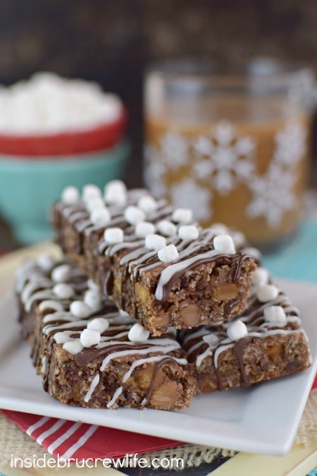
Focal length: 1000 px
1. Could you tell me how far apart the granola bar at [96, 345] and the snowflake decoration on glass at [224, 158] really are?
It's about 19.6 cm.
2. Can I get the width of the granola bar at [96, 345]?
I'd put it at 3.9 cm.
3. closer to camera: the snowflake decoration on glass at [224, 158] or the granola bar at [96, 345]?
The nearer one is the granola bar.
